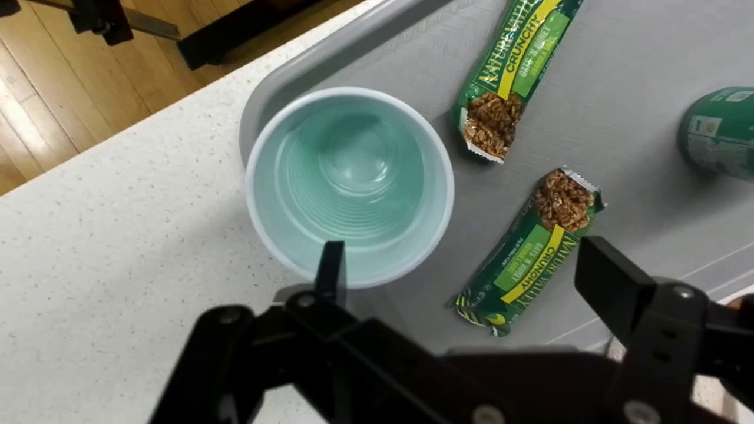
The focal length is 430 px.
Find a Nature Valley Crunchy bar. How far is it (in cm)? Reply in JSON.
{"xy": [545, 233], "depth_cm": 29.6}
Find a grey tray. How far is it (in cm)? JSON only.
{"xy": [648, 53], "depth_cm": 28.8}
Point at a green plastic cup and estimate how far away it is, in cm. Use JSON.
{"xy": [349, 171], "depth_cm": 30.0}
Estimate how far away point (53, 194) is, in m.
0.315
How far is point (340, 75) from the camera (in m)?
0.291
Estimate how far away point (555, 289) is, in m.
0.336
